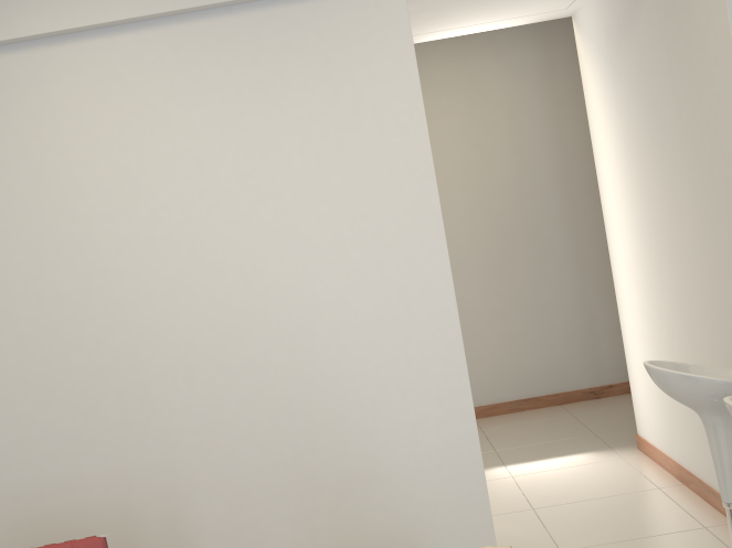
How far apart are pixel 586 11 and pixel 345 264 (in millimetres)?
2457

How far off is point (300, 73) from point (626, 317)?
2.79 metres

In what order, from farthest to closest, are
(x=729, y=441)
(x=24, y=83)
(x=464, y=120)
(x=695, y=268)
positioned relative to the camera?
1. (x=464, y=120)
2. (x=695, y=268)
3. (x=24, y=83)
4. (x=729, y=441)

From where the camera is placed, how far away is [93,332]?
14.4ft

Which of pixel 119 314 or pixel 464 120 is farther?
pixel 464 120

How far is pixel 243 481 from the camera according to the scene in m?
4.44

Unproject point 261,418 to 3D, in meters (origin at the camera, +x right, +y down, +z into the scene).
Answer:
(-0.48, 0.66, 4.43)

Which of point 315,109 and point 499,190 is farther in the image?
point 499,190

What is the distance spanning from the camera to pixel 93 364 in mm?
4401

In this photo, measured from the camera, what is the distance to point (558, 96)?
7806 mm

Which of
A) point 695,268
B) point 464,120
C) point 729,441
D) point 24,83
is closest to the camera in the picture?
point 729,441

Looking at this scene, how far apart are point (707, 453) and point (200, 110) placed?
9.89 feet

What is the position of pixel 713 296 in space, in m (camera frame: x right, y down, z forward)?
(1.58, 0.10, 4.49)

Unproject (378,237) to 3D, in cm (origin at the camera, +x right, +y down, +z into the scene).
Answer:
(5, -16, 439)

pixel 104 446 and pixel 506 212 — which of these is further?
pixel 506 212

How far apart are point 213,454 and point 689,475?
258cm

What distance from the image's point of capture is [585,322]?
25.9ft

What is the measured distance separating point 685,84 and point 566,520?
2288 mm

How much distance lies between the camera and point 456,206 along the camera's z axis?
7.84 m

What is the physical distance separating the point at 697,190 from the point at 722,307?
1.77 feet

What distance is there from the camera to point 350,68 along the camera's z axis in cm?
436

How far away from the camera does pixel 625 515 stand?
5.06 meters

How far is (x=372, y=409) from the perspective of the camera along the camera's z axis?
4.43 metres
